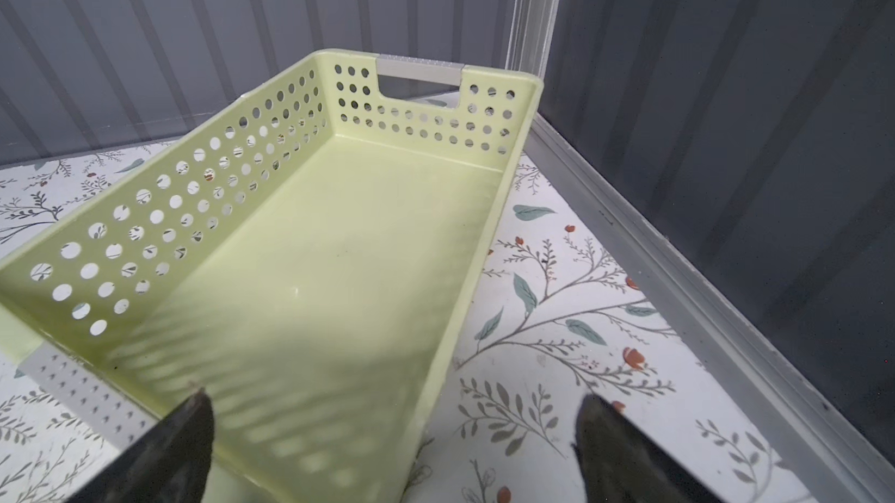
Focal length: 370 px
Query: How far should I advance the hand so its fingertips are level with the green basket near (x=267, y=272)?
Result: roughly 15.3 cm
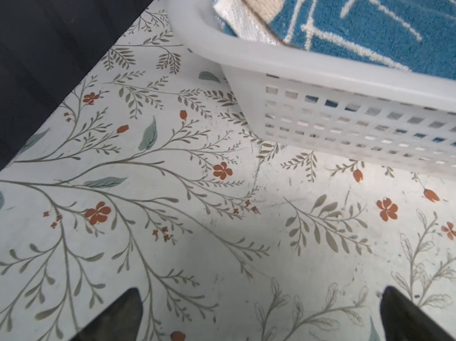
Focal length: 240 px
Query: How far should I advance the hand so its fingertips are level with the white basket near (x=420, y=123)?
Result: roughly 6.1 cm
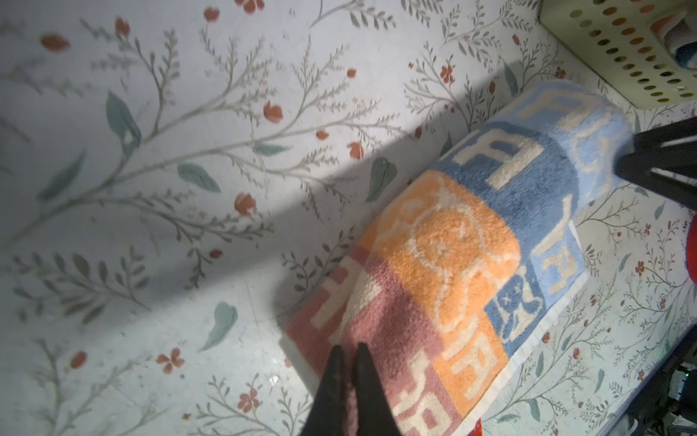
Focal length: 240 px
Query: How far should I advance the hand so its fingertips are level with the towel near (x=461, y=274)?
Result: roughly 3.0 cm
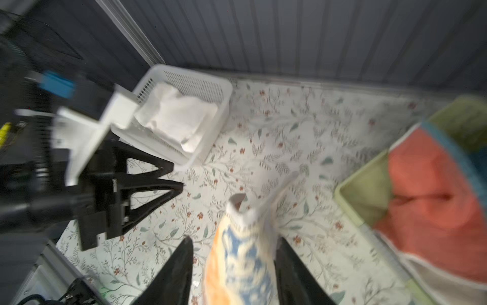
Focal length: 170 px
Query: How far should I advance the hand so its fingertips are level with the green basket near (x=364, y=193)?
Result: roughly 22.0 cm
